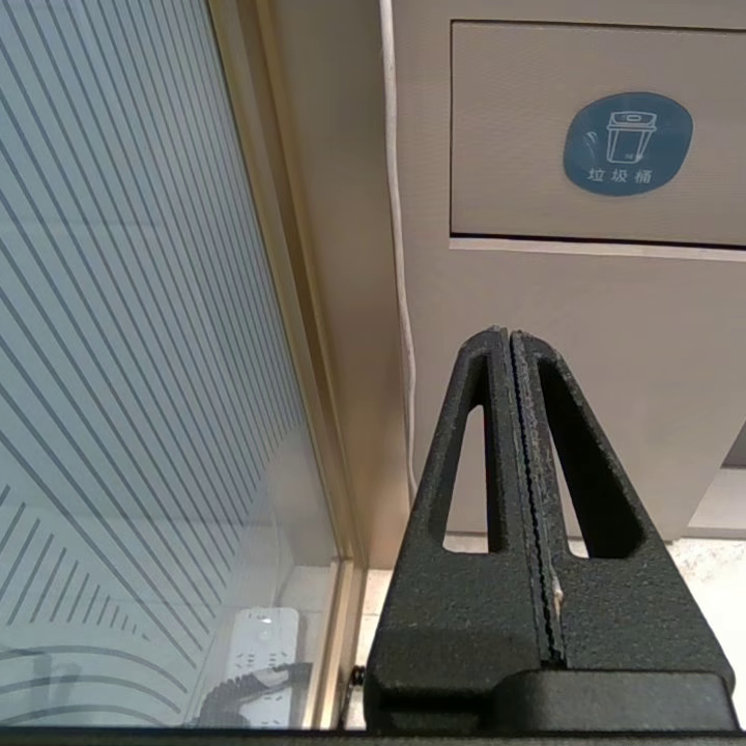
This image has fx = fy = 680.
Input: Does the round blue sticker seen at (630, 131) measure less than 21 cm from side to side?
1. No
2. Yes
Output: 2.
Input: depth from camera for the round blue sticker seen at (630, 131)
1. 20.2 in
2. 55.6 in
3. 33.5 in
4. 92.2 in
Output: 1.
